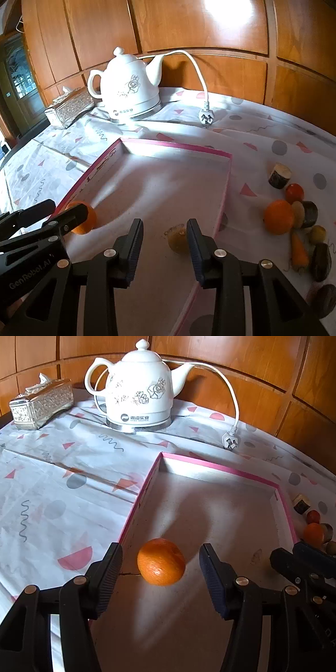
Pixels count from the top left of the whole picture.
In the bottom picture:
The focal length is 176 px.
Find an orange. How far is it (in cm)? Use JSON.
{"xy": [161, 562], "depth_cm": 12.0}
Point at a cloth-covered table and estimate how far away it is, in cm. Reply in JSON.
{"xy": [33, 483], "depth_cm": 21.7}
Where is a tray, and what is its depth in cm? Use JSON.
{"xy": [221, 468], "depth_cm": 23.6}
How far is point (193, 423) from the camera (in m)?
0.394
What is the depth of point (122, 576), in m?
0.146
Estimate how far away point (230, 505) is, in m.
0.222
